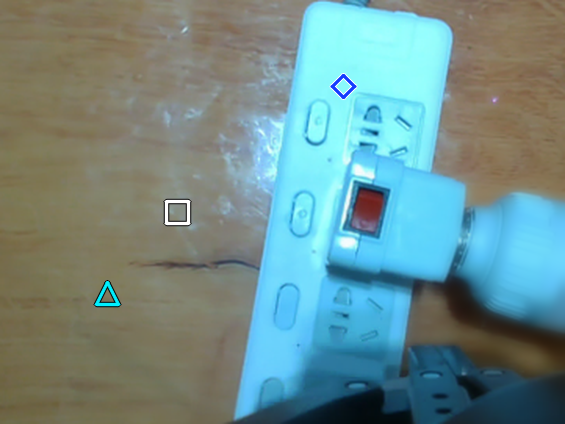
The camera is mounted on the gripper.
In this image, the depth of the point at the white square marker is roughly 13.9 inches.
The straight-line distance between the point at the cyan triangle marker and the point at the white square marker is 2.1 inches.
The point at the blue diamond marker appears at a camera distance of 12.6 inches.
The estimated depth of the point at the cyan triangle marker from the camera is 13.9 inches.
